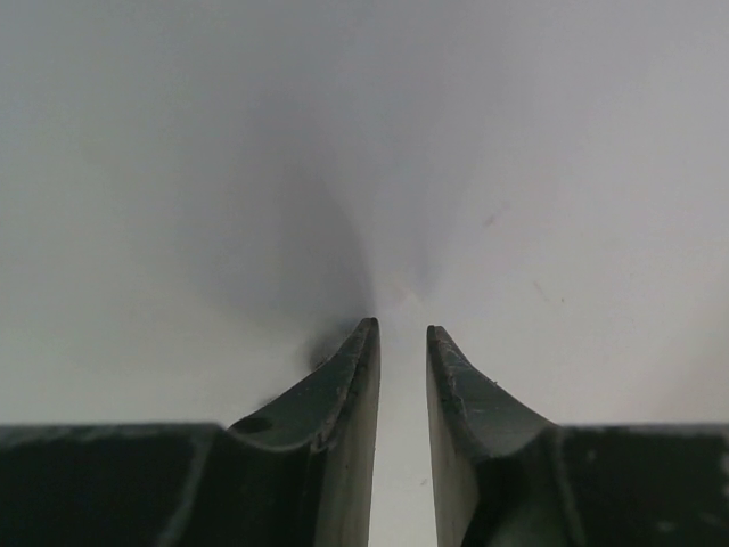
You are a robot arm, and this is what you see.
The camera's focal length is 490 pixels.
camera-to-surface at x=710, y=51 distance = 17.8 cm.
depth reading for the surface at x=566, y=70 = 14.9 cm.
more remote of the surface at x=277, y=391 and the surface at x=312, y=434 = The surface at x=277, y=391.
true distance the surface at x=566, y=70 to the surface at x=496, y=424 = 12.3 cm.
